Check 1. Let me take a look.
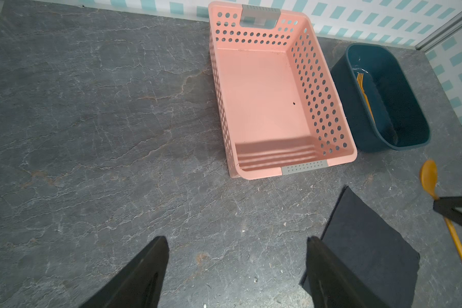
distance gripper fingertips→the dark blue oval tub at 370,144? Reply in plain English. Roughly 39.2 cm.
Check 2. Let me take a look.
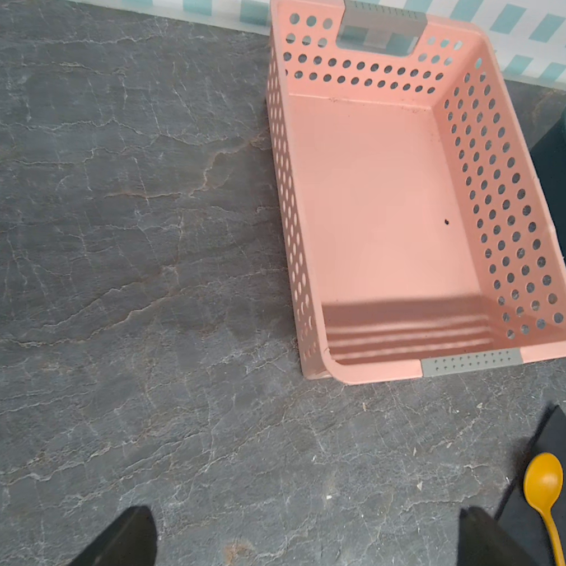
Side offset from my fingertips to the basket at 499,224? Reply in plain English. Maybe 18.5 cm right.
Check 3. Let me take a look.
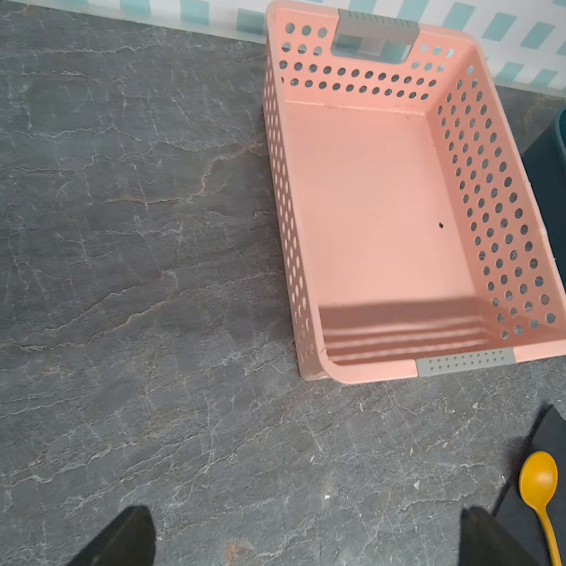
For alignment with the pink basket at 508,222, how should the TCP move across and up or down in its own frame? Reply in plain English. You'd go 18.9 cm right and 0.7 cm up.
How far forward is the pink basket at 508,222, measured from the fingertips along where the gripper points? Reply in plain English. That'd be 27.2 cm.
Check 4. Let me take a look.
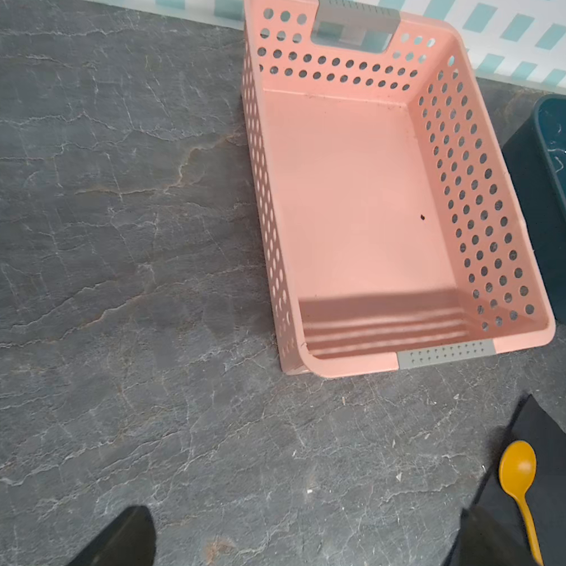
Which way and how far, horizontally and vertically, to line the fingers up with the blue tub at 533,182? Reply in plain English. Move 24.6 cm right and 2.9 cm up to align with the blue tub at 533,182.
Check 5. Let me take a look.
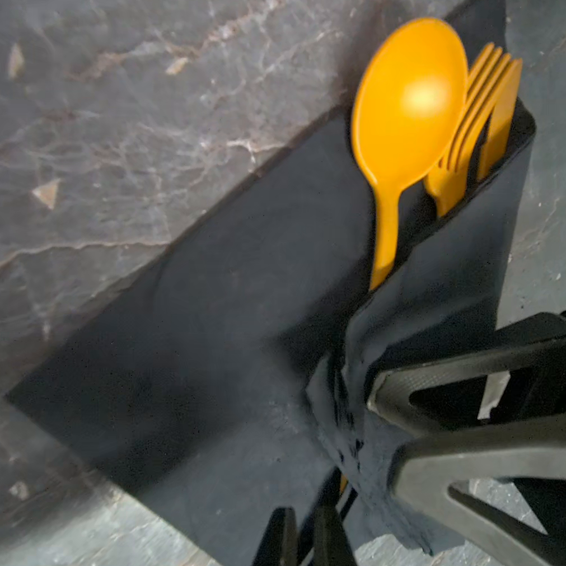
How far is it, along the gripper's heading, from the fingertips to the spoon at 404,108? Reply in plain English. Around 7.0 cm to go.
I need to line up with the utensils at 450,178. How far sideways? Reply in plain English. Just about 5.6 cm right.
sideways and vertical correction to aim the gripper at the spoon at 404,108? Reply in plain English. Translate 3.3 cm right and 8.9 cm up.
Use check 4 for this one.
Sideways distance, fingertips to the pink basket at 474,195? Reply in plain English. It comes to 16.4 cm right.
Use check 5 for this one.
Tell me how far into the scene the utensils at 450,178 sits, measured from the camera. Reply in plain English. The depth is 13.8 cm.
